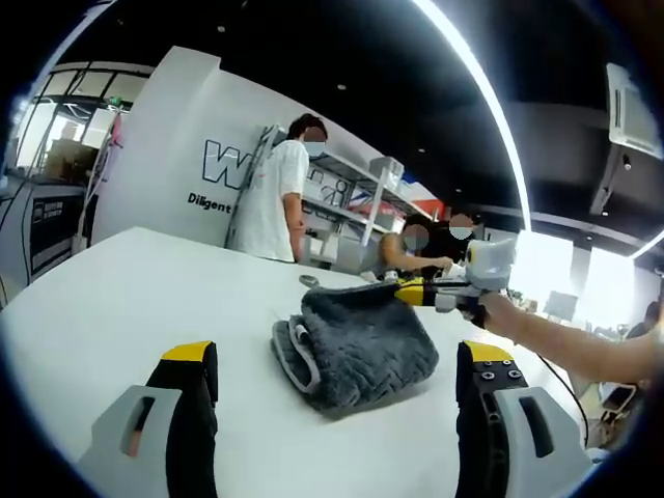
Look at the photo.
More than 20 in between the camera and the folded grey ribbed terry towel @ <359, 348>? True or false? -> False
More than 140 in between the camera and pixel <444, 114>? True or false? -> False
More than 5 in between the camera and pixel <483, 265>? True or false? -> True
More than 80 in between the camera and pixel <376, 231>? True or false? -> True
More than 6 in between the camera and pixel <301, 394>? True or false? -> True
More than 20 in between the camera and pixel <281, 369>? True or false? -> False
